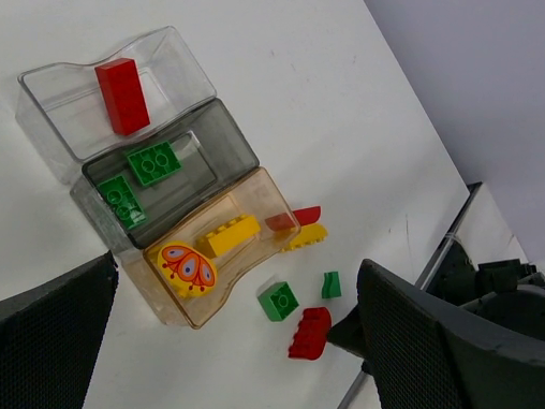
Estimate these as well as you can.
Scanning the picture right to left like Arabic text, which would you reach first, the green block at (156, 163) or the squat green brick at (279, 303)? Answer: the squat green brick
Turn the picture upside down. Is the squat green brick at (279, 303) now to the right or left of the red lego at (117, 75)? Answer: left
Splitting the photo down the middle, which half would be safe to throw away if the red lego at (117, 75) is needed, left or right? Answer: right
